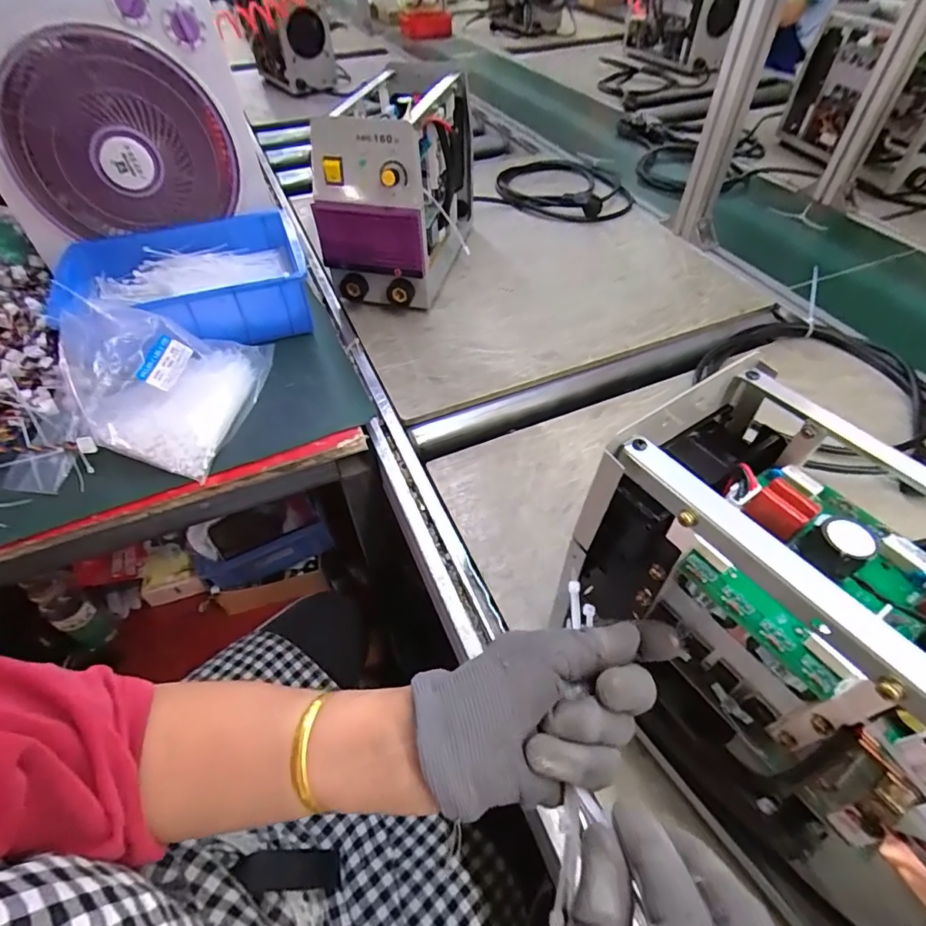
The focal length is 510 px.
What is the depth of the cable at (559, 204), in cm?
103.9
